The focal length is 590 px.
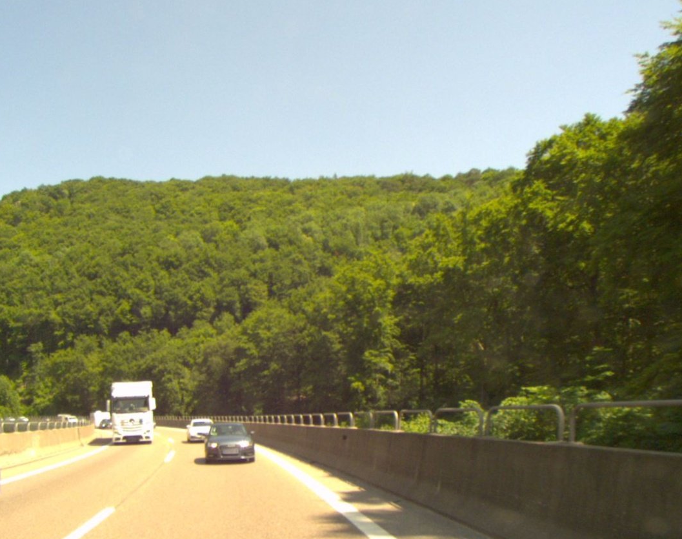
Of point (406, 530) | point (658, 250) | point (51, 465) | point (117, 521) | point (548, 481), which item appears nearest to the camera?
point (548, 481)

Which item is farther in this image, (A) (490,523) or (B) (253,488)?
(B) (253,488)

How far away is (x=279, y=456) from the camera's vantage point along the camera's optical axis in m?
19.9

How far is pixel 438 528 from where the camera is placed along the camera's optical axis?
7.54m

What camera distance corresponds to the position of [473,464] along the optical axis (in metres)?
7.80

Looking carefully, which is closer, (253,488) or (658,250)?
(253,488)

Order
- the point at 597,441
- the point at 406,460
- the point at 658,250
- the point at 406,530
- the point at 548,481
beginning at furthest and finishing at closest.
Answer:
the point at 597,441
the point at 658,250
the point at 406,460
the point at 406,530
the point at 548,481

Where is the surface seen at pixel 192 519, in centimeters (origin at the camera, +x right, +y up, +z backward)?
(-240, -398, -870)

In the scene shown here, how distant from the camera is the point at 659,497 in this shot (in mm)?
4662

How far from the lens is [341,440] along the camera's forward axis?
15.7 metres

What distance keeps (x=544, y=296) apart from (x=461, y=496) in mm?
42862

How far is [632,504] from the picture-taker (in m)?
4.84

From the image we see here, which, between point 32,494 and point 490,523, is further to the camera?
point 32,494

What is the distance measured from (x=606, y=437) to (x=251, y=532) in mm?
23621

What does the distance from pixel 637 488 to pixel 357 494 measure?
662 cm

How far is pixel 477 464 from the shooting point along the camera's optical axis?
7736 mm

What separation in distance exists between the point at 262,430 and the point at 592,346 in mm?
26042

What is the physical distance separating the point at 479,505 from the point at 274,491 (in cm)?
512

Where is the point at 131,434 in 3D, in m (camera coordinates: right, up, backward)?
(-12.86, -9.74, -33.41)

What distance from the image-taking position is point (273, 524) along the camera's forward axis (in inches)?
307

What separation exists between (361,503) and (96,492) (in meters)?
6.62

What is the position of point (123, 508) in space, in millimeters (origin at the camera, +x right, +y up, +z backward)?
(-3989, -4280, -9684)

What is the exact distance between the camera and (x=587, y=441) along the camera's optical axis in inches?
1066
